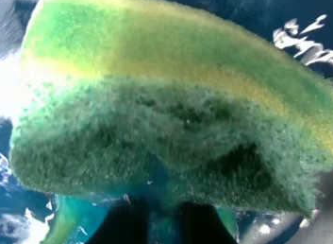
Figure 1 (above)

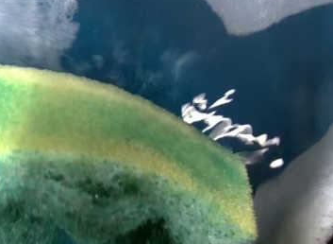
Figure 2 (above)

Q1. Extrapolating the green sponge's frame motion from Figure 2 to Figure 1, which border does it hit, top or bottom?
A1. top

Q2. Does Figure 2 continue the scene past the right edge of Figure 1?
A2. yes

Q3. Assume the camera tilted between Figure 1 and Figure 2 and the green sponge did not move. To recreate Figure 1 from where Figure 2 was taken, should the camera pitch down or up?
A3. down

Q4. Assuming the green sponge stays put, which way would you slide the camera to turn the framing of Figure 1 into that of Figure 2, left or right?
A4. right

